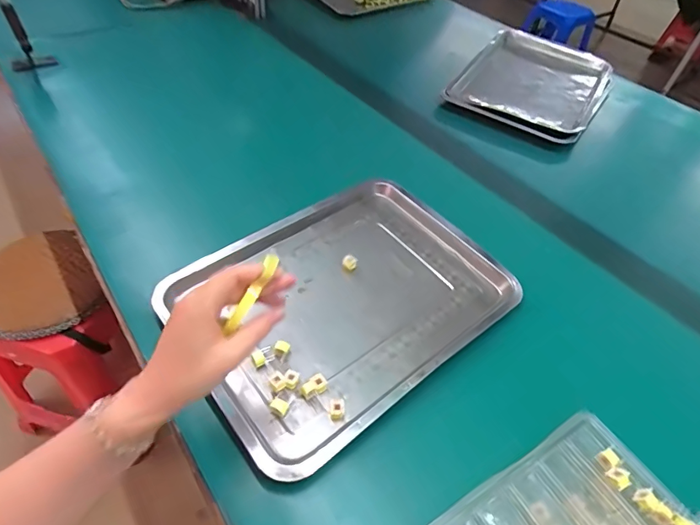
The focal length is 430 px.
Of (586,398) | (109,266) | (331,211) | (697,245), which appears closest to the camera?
(109,266)

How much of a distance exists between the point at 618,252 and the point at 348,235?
57.7 cm

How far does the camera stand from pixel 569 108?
2.885ft

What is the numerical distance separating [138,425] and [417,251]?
0.403 meters

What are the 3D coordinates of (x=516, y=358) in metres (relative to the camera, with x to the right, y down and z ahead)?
(0.364, 0.210, 0.938)

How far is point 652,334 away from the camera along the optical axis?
2.757ft

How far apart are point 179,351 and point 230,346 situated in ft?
0.123

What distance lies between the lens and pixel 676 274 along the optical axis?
0.809 meters

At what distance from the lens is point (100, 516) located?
755mm

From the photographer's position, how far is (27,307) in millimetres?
954

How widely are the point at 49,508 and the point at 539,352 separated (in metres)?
0.871

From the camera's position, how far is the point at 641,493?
372 millimetres

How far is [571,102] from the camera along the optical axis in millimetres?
901

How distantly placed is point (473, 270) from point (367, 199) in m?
0.193

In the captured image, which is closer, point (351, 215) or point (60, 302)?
point (351, 215)

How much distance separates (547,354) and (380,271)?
543 mm

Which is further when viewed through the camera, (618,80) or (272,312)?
(618,80)

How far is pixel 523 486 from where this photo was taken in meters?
0.381

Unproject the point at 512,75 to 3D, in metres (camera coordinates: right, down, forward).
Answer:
(0.364, -0.420, 0.963)

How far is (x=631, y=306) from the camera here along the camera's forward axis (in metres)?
0.855

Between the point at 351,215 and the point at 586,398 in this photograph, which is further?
the point at 586,398

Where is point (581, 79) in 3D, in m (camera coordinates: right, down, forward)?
(0.518, -0.409, 0.961)

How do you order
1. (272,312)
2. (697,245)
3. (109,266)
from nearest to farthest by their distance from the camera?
(272,312) → (109,266) → (697,245)
